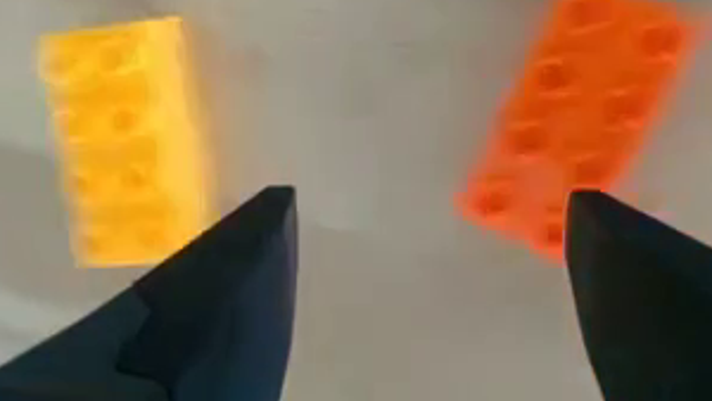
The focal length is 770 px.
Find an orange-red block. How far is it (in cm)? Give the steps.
Pixel: (580, 107)
Edge pixels: (510, 85), (642, 144)
Size in pixels = sqrt((642 - 510)^2 + (144 - 85)^2) = 145 px
Physical size: about 3.2 cm
Distance = focal length * physical size / size in pixels = 770 * 3.2 / 145 = 17.0 cm
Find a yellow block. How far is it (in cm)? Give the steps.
Pixel: (124, 138)
Edge pixels: (57, 157), (207, 130)
Size in pixels = sqrt((207 - 57)^2 + (157 - 130)^2) = 152 px
Physical size: about 4.0 cm
Distance = focal length * physical size / size in pixels = 770 * 4.0 / 152 = 20.3 cm
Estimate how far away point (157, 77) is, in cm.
19.8
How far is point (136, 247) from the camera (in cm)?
20.6
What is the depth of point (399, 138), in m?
0.204
